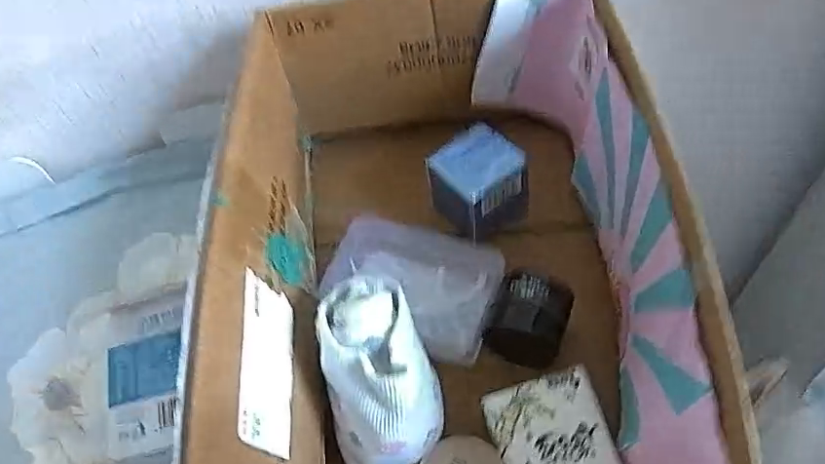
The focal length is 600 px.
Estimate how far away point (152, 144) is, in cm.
36.2
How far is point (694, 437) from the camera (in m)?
0.163
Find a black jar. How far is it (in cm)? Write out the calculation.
Pixel: (532, 317)
Endpoints: (512, 362), (541, 275)
Apparent span = √((541 − 512)² + (362 − 275)²) = 92 px
Physical span ≈ 3.9 cm
Distance = focal length × physical span ÷ apparent span = 600 × 3.9 ÷ 92 = 25.4 cm
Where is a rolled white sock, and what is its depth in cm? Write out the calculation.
Pixel: (376, 379)
Endpoints: (327, 390), (433, 367)
Apparent span = √((433 − 327)² + (390 − 367)²) = 108 px
Physical span ≈ 4.0 cm
Distance = focal length × physical span ÷ apparent span = 600 × 4.0 ÷ 108 = 22.2 cm
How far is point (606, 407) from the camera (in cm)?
23.9
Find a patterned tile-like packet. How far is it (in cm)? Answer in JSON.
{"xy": [554, 450], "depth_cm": 22.0}
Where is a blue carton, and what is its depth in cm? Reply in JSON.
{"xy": [478, 183], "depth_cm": 26.9}
